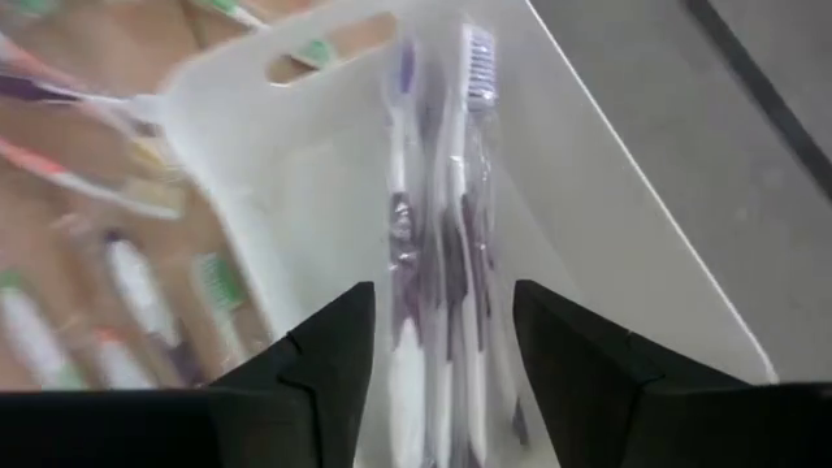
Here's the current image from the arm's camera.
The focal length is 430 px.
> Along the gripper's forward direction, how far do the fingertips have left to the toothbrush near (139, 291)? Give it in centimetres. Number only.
7.6
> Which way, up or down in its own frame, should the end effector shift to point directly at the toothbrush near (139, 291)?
down
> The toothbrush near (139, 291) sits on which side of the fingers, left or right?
left
